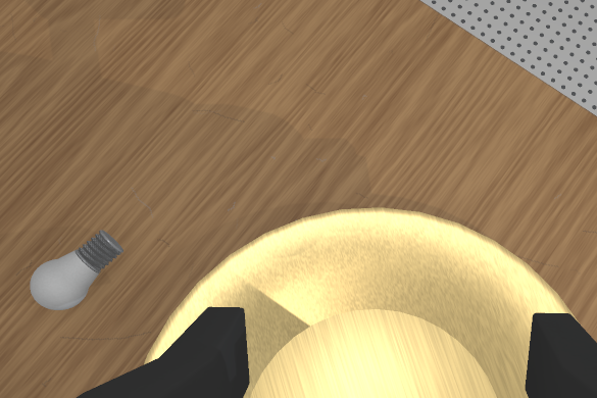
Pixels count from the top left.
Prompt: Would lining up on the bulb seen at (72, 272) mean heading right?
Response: No

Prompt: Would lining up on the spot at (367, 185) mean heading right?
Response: No

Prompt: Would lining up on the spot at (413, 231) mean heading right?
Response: Yes

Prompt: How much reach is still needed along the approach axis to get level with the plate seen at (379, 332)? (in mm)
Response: 110 mm

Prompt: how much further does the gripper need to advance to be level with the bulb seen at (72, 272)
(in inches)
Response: 4.0 in

